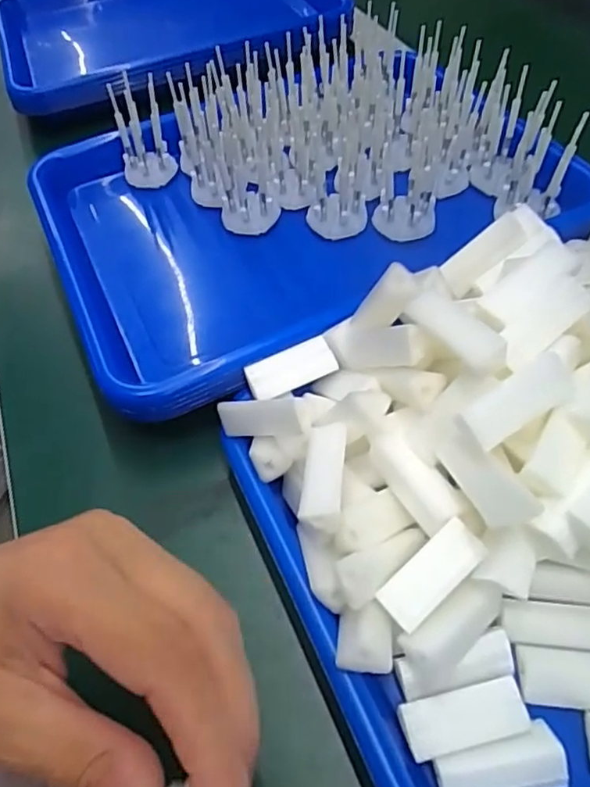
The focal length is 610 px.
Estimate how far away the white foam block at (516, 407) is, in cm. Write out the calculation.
Edge pixels: (470, 433), (568, 368)
True size ~ 4.5 cm
Apparent size = sqrt((568 - 470)**2 + (433 - 368)**2) = 118 px
Depth = focal length * true size / apparent size = 610 * 4.5 / 118 = 23.3 cm
